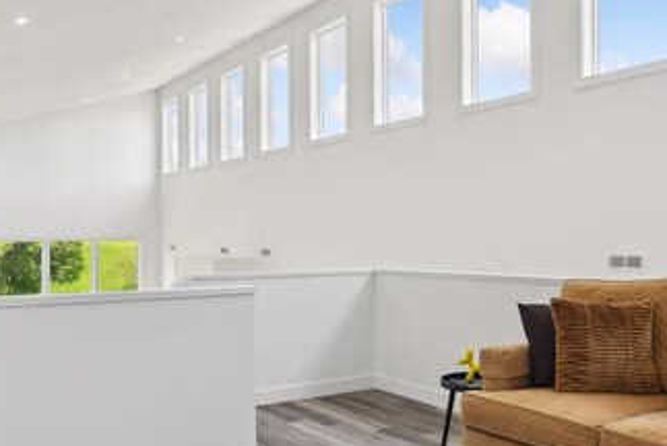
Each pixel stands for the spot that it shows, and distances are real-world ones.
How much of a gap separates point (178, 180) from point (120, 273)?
1.99 m

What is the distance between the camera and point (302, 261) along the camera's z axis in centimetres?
794

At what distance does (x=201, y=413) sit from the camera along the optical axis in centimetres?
345

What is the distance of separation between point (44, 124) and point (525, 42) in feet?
27.4

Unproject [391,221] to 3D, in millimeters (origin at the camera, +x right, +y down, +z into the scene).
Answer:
(505, -7, 6532)

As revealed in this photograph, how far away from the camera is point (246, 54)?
924 cm

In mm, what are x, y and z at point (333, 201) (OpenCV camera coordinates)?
(-3, -214, 7398)

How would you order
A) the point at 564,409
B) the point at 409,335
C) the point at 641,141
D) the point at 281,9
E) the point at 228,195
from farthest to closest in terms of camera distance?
the point at 228,195
the point at 281,9
the point at 409,335
the point at 641,141
the point at 564,409

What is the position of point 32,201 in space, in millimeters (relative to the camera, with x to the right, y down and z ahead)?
(-4604, -328, 11247)

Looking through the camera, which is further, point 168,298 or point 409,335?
point 409,335

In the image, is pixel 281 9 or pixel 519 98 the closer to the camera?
pixel 519 98

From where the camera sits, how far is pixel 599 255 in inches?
185

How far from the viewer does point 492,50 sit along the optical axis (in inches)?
225

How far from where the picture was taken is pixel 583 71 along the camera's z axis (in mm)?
4885

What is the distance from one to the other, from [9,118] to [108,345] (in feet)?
27.9

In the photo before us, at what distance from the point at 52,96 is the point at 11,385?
7.32 meters

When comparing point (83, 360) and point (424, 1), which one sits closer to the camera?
point (83, 360)

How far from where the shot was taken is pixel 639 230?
4476 mm

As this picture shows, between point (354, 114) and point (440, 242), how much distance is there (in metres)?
1.79

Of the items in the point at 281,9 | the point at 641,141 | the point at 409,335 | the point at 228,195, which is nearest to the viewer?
the point at 641,141

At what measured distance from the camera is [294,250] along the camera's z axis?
810 centimetres

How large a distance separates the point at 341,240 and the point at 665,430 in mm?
4769

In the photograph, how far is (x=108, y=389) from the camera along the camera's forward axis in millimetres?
3198
